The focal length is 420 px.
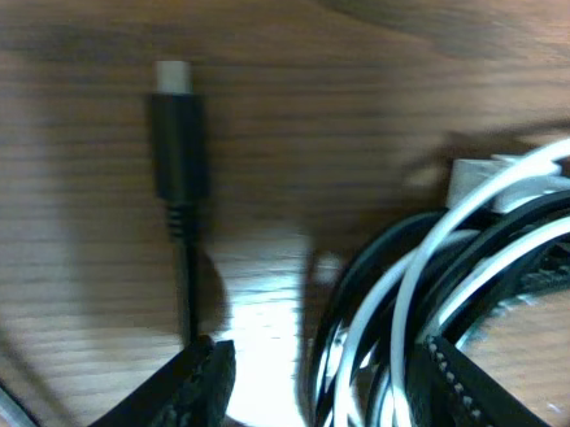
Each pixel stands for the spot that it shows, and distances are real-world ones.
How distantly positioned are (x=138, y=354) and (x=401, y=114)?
85mm

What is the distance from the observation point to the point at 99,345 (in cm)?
10.3

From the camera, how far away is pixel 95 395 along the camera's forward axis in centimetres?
10.7

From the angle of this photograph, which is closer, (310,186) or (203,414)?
(203,414)

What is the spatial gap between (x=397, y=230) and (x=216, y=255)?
0.043m

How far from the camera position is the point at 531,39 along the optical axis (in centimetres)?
9.2

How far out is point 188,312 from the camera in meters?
0.101

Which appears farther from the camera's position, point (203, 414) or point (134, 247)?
point (134, 247)

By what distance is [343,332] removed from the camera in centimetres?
10.2

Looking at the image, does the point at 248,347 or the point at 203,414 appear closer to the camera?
the point at 203,414

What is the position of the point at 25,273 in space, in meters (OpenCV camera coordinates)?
(-0.056, 0.013, 0.096)

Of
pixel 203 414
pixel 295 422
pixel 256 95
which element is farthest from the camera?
pixel 295 422

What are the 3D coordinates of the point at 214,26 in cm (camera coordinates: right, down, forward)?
(-1.4, -3.7, 8.5)

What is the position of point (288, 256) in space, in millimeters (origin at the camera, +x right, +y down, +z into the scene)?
(1, 10, 101)

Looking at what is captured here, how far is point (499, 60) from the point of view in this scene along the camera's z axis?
3.66 inches

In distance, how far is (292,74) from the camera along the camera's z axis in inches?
3.52

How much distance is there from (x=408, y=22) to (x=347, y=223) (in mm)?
47

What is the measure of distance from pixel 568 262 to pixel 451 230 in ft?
0.109

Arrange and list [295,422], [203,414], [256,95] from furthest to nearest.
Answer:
[295,422], [256,95], [203,414]

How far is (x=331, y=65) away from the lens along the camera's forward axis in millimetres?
90

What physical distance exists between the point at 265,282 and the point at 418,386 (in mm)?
45

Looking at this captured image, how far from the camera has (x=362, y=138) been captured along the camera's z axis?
0.095 m
